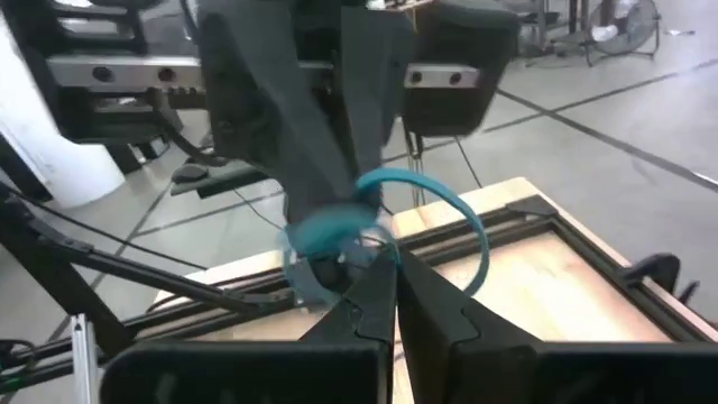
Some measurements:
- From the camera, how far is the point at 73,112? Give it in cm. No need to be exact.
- 14 cm.
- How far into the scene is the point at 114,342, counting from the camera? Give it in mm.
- 574 mm.
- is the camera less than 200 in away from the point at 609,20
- Yes.
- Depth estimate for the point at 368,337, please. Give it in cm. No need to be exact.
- 6 cm.
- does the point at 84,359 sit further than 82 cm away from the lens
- No.
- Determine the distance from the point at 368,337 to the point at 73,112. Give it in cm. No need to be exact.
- 15 cm.
